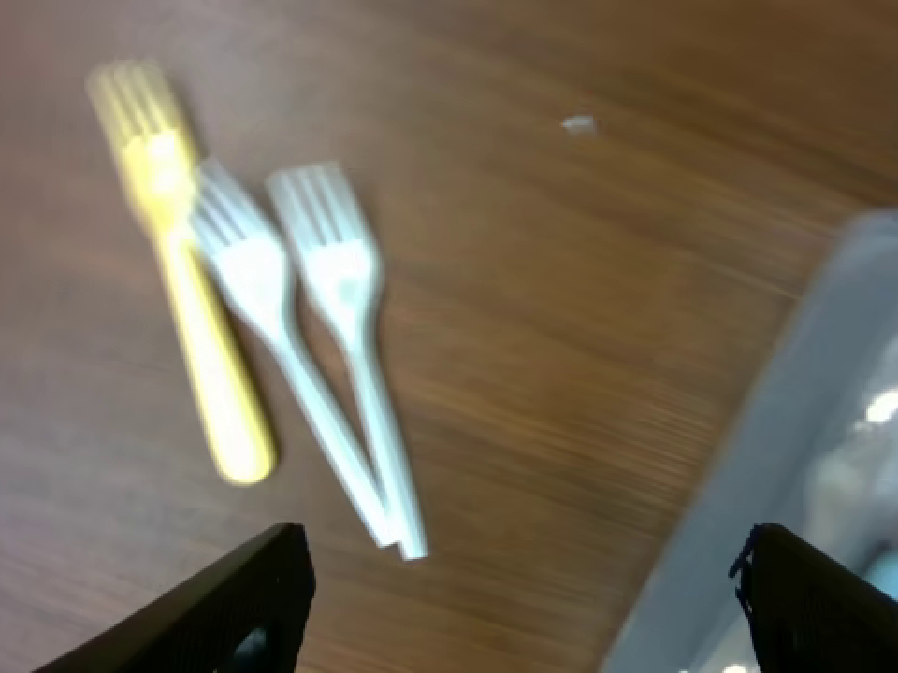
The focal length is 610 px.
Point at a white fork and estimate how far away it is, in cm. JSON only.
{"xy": [240, 242], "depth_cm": 23.7}
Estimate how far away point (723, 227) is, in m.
0.250
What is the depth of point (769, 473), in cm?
27.1
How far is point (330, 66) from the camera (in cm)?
22.9
